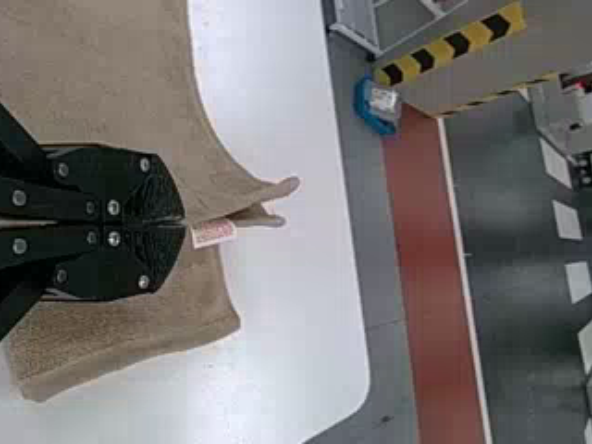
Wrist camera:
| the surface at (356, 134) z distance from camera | 7 feet. |
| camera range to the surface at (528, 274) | 13 feet. |
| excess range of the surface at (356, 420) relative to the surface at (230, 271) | 4 feet. |
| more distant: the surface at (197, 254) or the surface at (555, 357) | The surface at (555, 357). |
